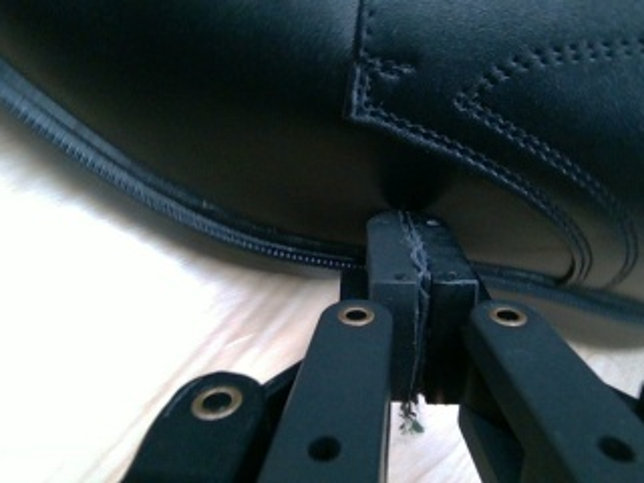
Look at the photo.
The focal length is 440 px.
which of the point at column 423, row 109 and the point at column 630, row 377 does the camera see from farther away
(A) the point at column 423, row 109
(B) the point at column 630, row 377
(B)
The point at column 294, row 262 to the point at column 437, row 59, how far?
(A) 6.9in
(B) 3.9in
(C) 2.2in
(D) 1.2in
(C)
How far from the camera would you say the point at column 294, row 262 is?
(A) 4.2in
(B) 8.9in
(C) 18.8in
(A)
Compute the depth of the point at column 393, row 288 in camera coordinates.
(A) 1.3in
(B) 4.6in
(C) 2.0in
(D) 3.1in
(D)
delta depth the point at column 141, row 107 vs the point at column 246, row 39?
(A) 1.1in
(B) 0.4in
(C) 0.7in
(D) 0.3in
(A)
